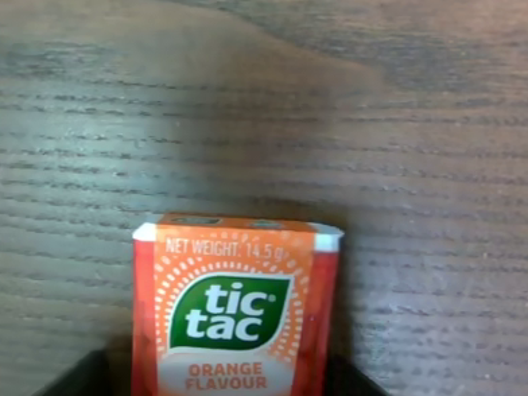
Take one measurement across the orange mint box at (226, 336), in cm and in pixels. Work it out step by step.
Physical size ~ 3.5 cm
Opposite edges: (134, 336), (326, 338)
Size in pixels = sqrt((326 - 134)**2 + (338 - 336)**2) = 192 px
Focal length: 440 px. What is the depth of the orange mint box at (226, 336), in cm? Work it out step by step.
Distance from the camera = focal length * physical size / size in pixels = 440 * 3.5 / 192 = 8.0 cm
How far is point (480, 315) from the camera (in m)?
0.097
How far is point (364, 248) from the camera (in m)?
0.095
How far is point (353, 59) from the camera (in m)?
0.090
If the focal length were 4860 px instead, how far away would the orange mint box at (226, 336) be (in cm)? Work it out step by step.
Distance from the camera = focal length * physical size / size in pixels = 4860 * 3.5 / 192 = 88.6 cm
